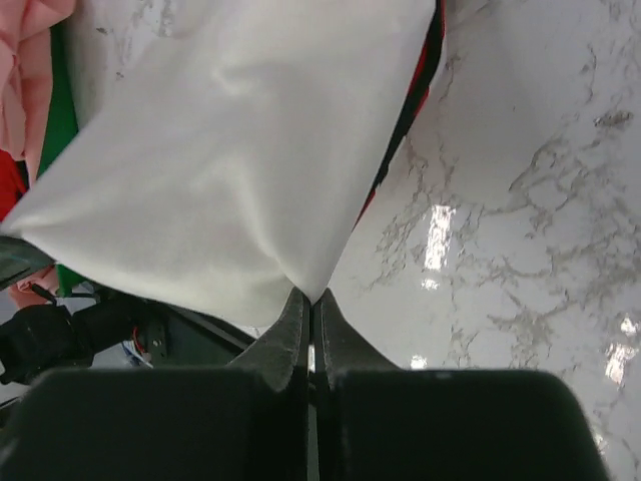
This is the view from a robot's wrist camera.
**Looking at this photo, what's the depth of the surface at (x=531, y=315)? Measure in centimeters.**
22 cm

**Looking at this photo, what's the depth of the surface at (x=443, y=353)? Measure in centimeters.**
26 cm

**Looking at this photo, what's the depth of the surface at (x=36, y=14)? Measure in centimeters.**
39 cm

**Looking at this photo, what's the depth of the surface at (x=550, y=261)? Measure in centimeters.**
20 cm

**Looking at this photo, what's the depth of the surface at (x=327, y=293)? Measure in centimeters.**
14 cm

**Looking at this photo, what's the depth of the surface at (x=147, y=422)? Measure in centimeters.**
3 cm

**How far off is the surface at (x=292, y=442) from the surface at (x=443, y=353)? Measure in centimeters.**
22 cm

